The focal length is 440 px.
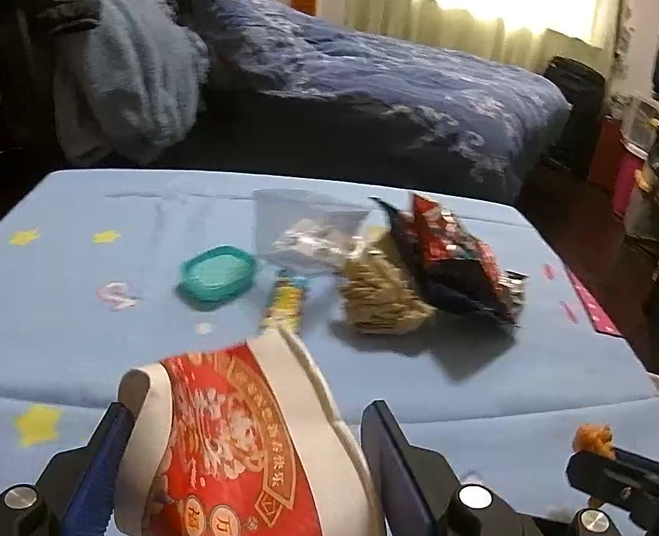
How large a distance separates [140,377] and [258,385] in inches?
1.17

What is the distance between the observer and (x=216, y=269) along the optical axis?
303 millimetres

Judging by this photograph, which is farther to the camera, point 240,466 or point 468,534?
point 240,466

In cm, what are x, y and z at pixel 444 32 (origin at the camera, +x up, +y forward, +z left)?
(177.9, 295.2, -94.4)

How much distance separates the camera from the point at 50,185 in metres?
0.407

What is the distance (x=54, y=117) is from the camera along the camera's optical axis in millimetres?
628

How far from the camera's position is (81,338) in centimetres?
23.5

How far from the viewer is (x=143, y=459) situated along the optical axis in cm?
8.4

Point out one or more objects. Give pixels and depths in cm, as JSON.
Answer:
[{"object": "blue tablecloth", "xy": [37, 320], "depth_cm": 24.0}]

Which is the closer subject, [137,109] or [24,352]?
[24,352]

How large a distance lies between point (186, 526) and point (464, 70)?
1.322m

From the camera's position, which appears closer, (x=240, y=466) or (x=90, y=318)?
(x=240, y=466)

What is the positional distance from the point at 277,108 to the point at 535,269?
59.5 centimetres

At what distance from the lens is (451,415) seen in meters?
0.239

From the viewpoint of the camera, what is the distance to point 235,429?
0.314 feet

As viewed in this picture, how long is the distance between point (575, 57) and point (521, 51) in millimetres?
406

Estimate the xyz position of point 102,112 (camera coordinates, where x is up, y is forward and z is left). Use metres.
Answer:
(0.263, 0.621, 0.359)

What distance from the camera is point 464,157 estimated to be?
26.93 inches
